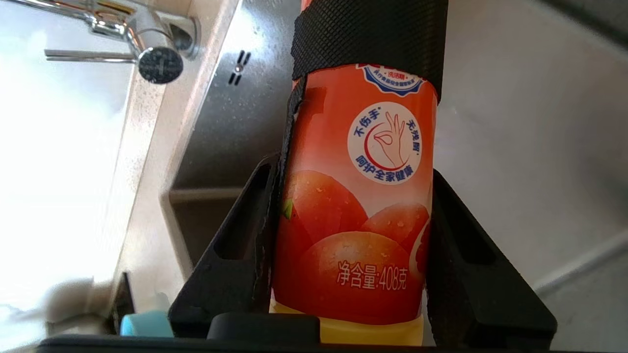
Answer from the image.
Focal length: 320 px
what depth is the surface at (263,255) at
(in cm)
9.7 cm
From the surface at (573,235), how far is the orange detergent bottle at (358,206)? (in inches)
12.7 in
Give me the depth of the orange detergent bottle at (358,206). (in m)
0.092 m
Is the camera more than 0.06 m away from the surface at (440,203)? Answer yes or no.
Yes
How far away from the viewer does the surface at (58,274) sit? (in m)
0.633 m
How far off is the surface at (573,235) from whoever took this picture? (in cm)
30.7 cm
